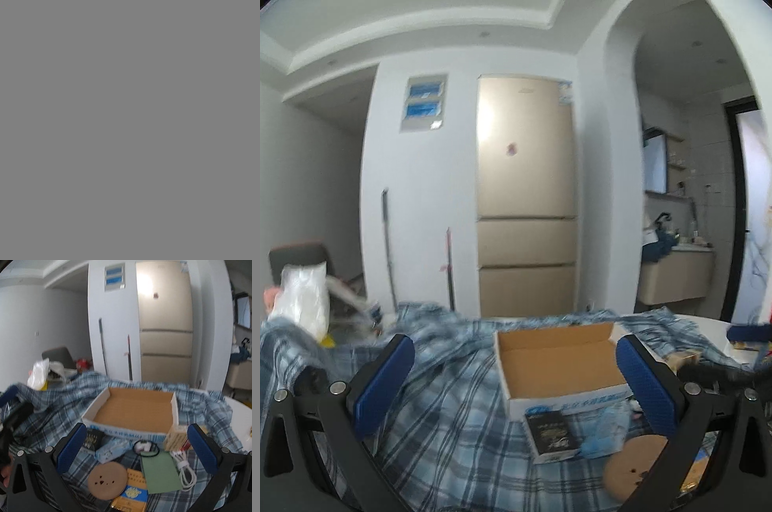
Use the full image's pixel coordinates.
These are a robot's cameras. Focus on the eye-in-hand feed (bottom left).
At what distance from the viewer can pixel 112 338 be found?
169.5 cm

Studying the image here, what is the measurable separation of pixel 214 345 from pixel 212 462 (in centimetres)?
130.3

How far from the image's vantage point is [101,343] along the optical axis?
177.7cm

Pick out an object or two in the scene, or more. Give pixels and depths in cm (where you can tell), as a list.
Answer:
- yellow-and-blue booklet [132,496]
- rumpled blue plaid cloth [59,401]: 39.4 cm
- black booklet [93,439]: 24.8 cm
- cigarette pack [177,435]: 19.0 cm
- round cork coaster [107,481]: 15.4 cm
- soft light-blue packet [111,449]: 20.8 cm

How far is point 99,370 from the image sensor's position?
2.019 m

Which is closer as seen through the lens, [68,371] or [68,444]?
[68,444]

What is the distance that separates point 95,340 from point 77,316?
191.0 centimetres

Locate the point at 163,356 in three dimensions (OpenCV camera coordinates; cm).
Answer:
(36.0, -29.3, 110.6)

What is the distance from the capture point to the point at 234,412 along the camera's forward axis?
11.36 inches

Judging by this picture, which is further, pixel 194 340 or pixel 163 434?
pixel 194 340

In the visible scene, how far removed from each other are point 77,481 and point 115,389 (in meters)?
0.325

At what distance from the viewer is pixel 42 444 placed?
249 millimetres

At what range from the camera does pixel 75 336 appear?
2969 millimetres

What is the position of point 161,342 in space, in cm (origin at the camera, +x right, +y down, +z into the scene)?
(33.5, -41.9, 105.0)

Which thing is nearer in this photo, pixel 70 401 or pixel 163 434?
pixel 163 434

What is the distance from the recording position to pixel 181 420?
12.16 inches

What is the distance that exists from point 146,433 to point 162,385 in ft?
0.954

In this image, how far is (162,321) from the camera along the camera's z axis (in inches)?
37.59
